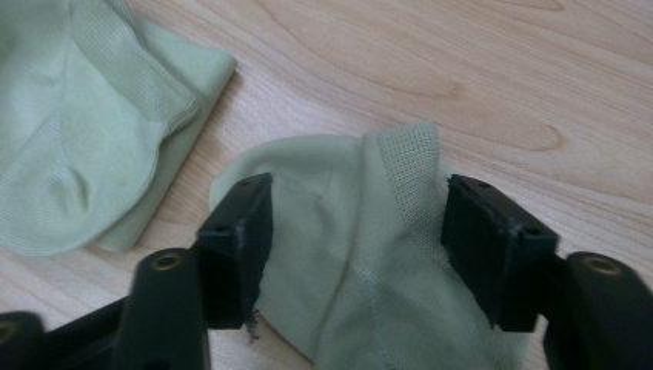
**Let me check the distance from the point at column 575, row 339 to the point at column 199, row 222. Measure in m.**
Straight line: 0.102 m.

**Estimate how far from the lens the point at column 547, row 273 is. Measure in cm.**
I'd say 6.7 cm.

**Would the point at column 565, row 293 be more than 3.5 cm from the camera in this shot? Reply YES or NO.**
YES

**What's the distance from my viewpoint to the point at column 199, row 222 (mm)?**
It's roughly 111 mm from the lens.

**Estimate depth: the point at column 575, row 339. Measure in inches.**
Somewhere near 2.2 in.

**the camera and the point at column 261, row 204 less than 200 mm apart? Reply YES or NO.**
YES

